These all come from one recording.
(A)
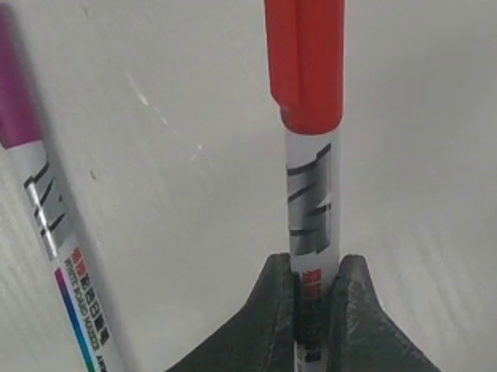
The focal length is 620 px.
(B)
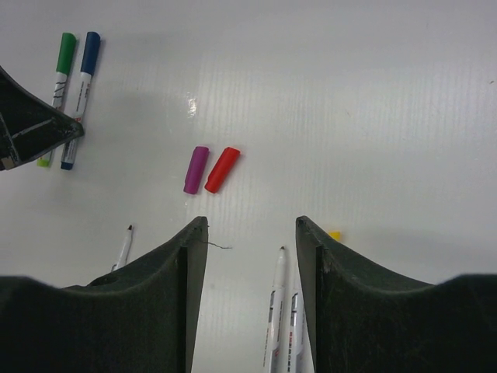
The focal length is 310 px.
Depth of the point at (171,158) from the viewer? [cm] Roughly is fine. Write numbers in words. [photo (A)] Twenty centimetres.
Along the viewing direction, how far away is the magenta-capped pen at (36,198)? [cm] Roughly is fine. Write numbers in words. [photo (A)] Nineteen centimetres.
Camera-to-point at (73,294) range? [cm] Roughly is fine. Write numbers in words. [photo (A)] Nineteen centimetres.
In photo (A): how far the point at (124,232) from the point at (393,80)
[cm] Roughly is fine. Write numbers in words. Ten centimetres.
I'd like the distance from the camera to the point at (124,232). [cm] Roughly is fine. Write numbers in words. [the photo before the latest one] Twenty centimetres.
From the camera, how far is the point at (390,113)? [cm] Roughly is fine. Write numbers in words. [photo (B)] Twenty-two centimetres.
